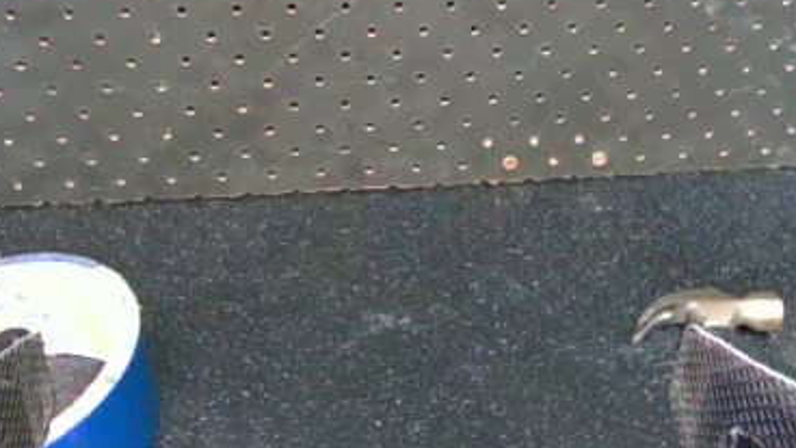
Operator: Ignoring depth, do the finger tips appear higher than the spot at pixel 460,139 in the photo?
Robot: no
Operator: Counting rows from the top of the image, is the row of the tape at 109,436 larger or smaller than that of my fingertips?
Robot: larger
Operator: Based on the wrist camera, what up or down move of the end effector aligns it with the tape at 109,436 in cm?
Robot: down by 11.8
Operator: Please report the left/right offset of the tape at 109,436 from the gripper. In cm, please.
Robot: left by 8.1
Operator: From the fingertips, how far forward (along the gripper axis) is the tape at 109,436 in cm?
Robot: 7.3
